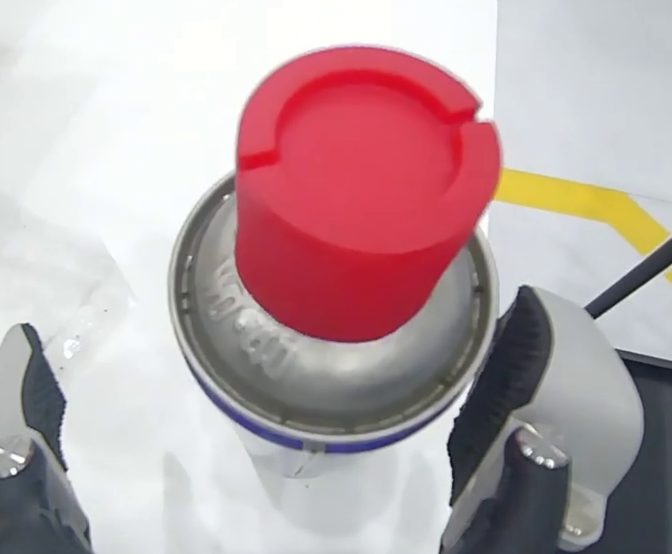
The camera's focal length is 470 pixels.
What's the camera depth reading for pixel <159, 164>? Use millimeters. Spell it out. Two hundred eighty-four millimetres.
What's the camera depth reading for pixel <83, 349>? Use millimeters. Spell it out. Two hundred thirty-one millimetres.
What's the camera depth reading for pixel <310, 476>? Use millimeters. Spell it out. Two hundred thirteen millimetres.
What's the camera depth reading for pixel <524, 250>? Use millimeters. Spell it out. One thousand sixty-eight millimetres.
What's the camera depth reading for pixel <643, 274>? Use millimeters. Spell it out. Six hundred forty-three millimetres.
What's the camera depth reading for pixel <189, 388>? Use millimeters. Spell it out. Two hundred twenty-eight millimetres.
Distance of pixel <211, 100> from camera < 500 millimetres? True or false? True.
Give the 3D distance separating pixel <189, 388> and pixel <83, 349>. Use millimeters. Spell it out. Sixty-two millimetres.
